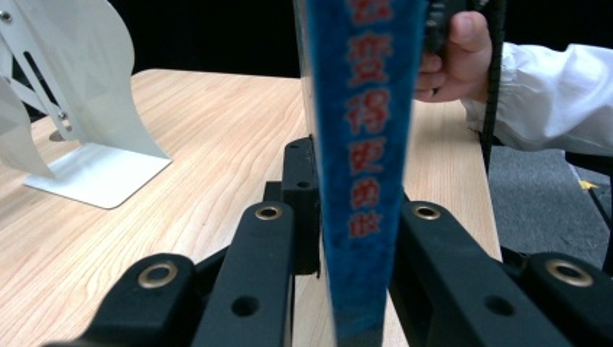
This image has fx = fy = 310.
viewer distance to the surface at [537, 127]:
323 mm
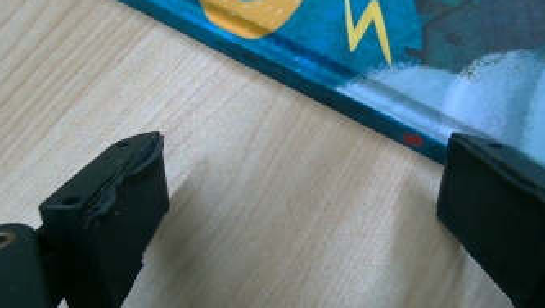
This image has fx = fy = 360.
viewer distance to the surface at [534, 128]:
99 mm
